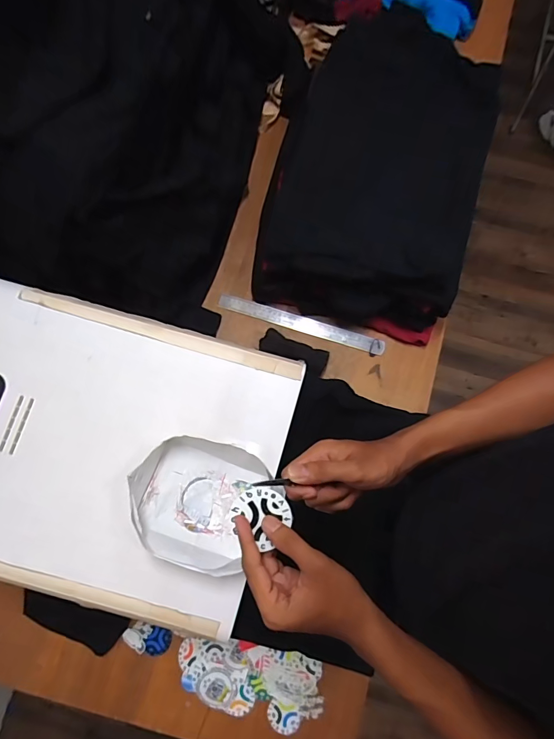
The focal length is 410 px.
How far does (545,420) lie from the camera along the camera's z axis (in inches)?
15.62

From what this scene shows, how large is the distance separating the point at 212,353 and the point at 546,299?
1645 millimetres

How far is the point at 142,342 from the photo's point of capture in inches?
24.25

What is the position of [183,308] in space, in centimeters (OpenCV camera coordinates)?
(-16.9, -10.0, 78.3)

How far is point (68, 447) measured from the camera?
22.55 inches

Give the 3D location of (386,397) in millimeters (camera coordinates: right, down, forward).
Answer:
(206, 61, 760)

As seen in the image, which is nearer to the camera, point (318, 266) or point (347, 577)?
point (347, 577)

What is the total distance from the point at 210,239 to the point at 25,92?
29.7 centimetres

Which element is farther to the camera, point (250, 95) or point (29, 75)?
point (250, 95)

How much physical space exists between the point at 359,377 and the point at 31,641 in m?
0.725

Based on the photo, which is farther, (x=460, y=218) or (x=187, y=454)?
(x=460, y=218)

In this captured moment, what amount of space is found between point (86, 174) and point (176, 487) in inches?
17.18

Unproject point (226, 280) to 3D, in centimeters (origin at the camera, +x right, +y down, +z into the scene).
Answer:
(-9.8, -16.5, 86.1)

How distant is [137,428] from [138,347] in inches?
4.65

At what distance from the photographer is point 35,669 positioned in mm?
601

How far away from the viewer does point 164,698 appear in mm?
586

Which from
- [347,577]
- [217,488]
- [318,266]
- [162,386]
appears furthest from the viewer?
[318,266]

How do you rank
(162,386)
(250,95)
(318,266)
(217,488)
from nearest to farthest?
(217,488)
(162,386)
(318,266)
(250,95)

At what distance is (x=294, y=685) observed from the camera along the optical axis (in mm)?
585

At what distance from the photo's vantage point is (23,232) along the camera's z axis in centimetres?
65.2

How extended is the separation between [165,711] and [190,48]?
3.419ft

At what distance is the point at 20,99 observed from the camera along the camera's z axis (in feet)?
1.852

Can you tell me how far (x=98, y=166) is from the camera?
0.610 m
